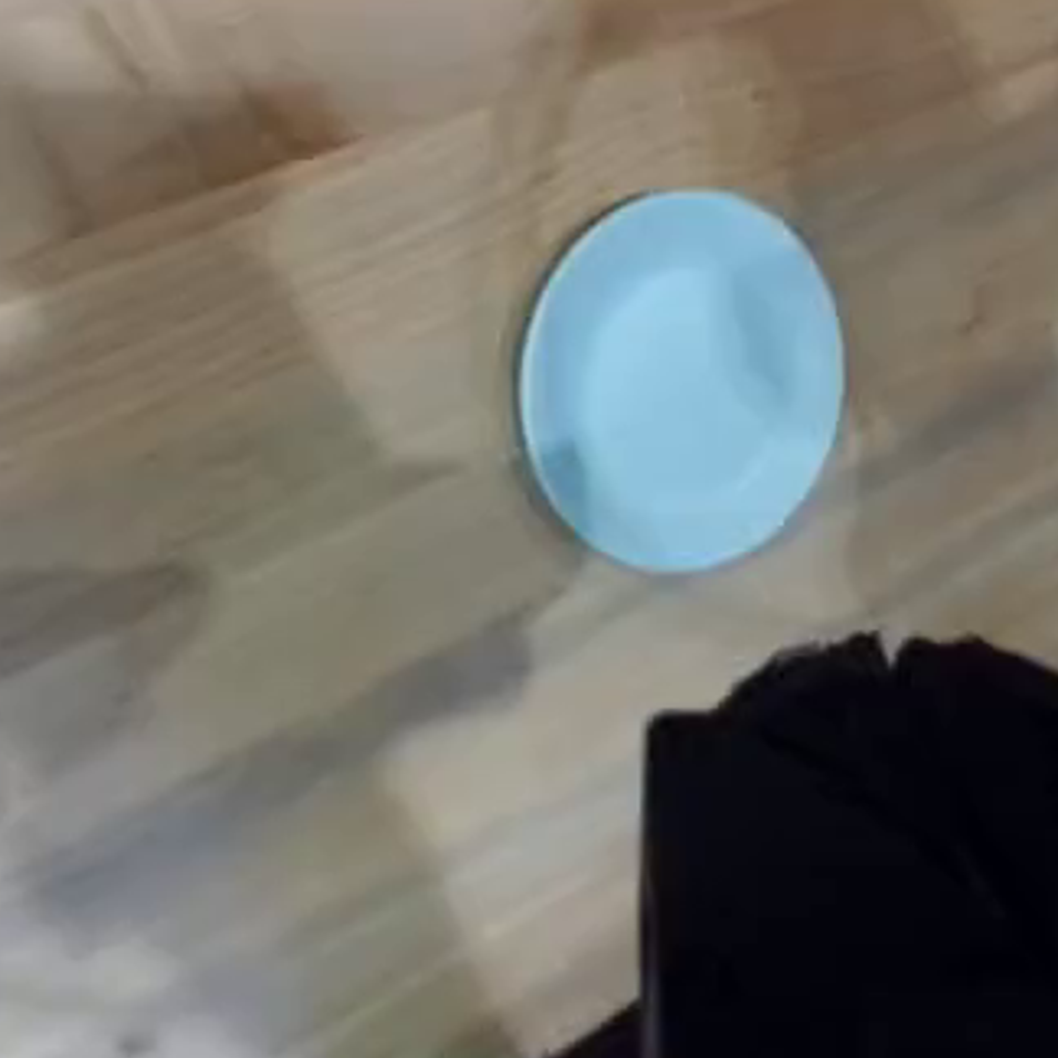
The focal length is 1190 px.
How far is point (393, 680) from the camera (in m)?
0.345
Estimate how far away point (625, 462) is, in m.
0.363
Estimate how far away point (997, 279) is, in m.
0.424
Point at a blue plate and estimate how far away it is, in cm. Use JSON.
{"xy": [680, 367], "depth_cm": 36.5}
